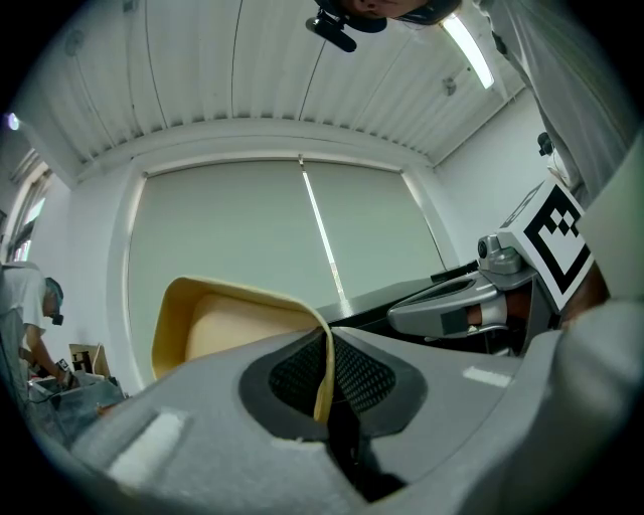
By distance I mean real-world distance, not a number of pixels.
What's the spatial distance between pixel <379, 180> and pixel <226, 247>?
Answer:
about 2.0 m
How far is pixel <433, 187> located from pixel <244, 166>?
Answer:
about 2.8 m
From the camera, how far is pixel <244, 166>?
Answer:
about 1.3 m
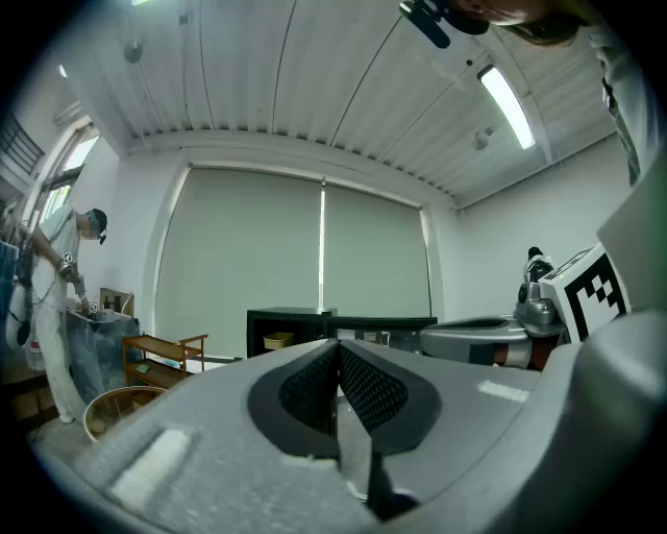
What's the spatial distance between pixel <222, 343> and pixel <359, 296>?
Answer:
about 1.5 m
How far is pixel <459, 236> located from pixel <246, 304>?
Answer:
about 3.5 m
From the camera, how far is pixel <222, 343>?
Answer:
about 1.2 m
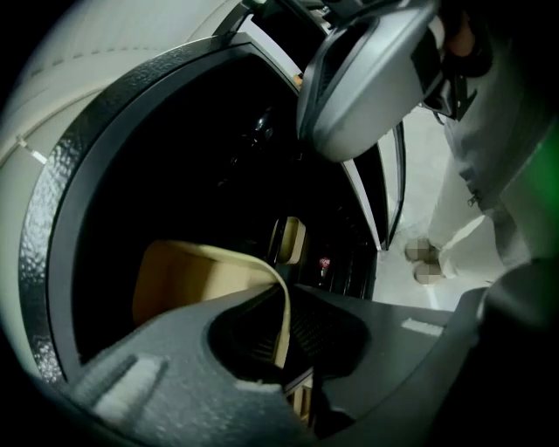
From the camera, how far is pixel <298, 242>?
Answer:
about 0.4 m
